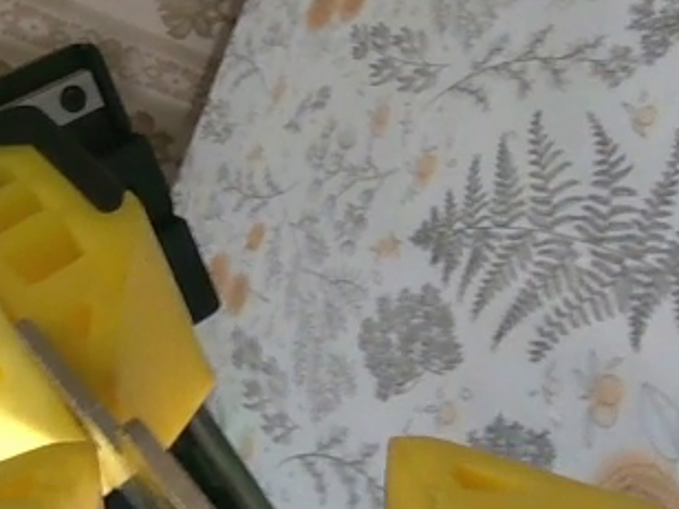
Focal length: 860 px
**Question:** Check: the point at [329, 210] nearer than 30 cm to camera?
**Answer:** Nope.

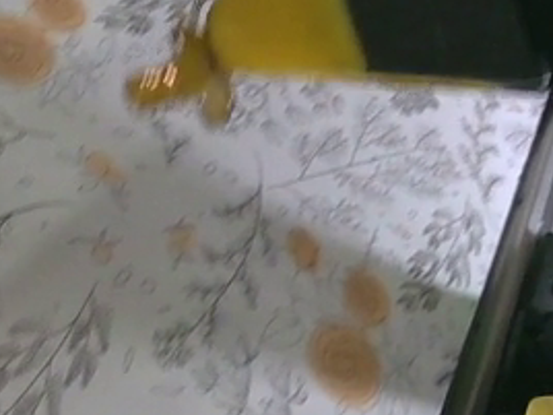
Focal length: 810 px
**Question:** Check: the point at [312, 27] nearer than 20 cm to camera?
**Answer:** Yep.

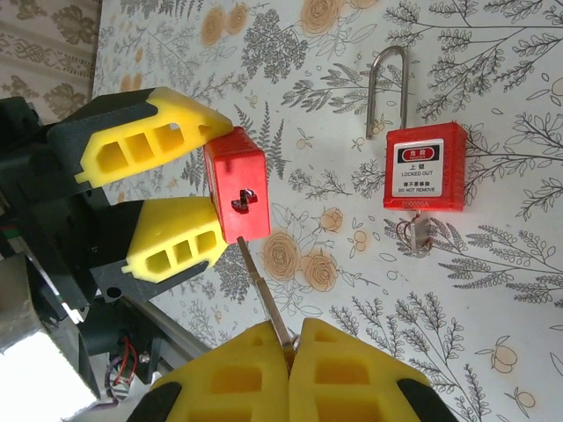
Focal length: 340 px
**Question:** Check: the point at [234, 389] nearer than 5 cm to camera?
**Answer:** Nope.

